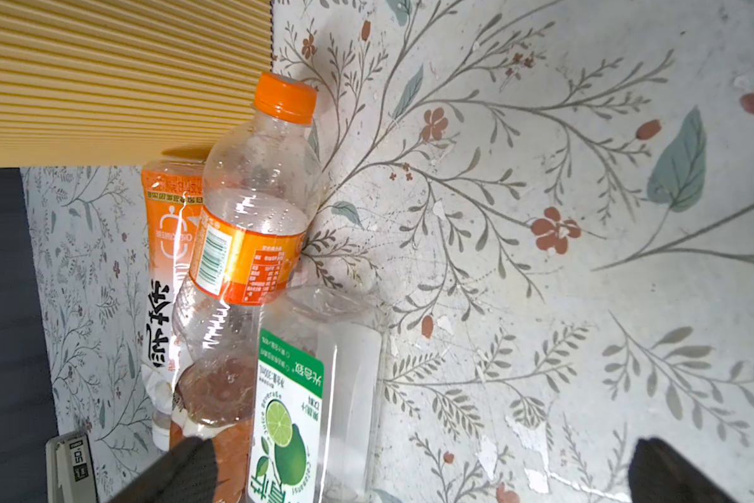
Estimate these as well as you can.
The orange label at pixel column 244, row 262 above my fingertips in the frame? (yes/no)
Yes.
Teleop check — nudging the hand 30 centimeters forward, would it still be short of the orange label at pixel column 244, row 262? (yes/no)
no
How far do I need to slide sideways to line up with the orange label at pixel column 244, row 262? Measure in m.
About 0.092 meters to the left.
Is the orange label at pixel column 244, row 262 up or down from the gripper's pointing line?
It's down in the gripper's frame.
